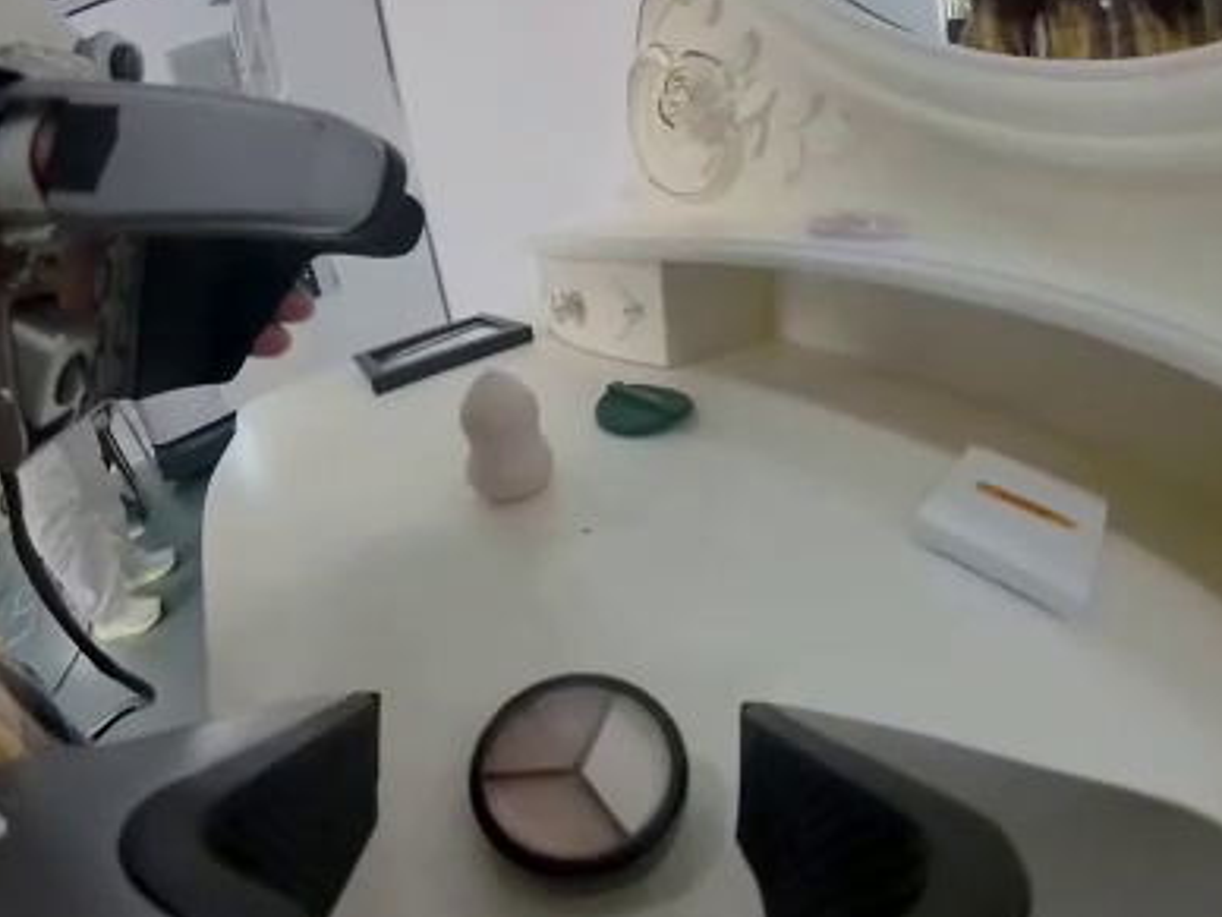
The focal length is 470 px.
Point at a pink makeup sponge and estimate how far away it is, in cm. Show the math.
Location: (502, 436)
Opposite edges: (498, 369), (515, 503)
Size in the image = sqrt((515 - 498)^2 + (503 - 369)^2) = 135 px
True size ≈ 6.0 cm
Depth = focal length * true size / size in the image = 470 * 6.0 / 135 = 20.9 cm
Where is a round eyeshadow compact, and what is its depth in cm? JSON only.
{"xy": [574, 776], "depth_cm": 9.7}
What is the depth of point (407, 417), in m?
0.326
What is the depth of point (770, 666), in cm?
12.6
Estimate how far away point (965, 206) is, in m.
0.195
